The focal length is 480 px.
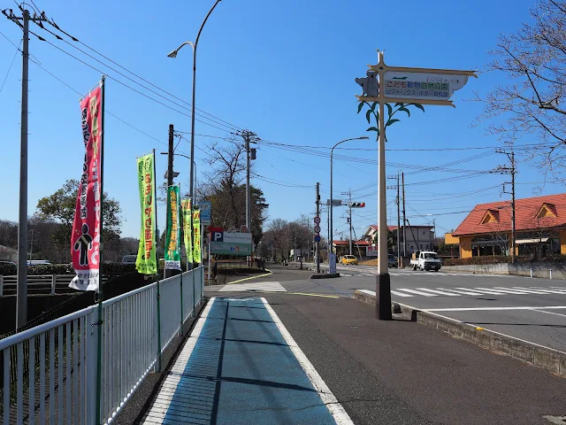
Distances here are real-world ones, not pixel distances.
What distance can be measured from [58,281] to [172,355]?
811 inches

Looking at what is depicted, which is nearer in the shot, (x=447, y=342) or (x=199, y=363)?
(x=199, y=363)

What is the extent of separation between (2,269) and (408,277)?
2656 centimetres

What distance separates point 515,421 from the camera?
4.87 meters

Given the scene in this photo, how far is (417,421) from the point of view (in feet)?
16.1

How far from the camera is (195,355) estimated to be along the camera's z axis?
809cm

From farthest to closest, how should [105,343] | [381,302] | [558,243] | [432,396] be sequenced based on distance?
[558,243], [381,302], [432,396], [105,343]

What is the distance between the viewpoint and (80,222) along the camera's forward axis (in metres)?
4.77

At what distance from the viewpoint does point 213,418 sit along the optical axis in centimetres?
498

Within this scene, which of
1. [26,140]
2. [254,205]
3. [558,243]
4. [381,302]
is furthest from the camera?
[254,205]

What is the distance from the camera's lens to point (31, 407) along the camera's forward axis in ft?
9.86

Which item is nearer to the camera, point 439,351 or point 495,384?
point 495,384

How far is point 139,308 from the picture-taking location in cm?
618

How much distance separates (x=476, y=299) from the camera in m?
17.8

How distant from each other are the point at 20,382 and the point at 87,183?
224 centimetres

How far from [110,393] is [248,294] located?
16.8 metres

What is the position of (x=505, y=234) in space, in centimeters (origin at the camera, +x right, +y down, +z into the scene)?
(2370, 231, 5162)

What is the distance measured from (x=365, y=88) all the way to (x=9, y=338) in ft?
36.0

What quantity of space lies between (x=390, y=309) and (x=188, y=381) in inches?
273

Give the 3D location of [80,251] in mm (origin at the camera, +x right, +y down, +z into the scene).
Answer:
(-1996, 378, 4766)

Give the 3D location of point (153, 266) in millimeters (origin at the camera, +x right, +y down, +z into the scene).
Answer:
(-2080, 859, 7777)

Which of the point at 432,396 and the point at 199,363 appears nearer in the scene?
the point at 432,396

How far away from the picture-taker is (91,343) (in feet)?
13.8
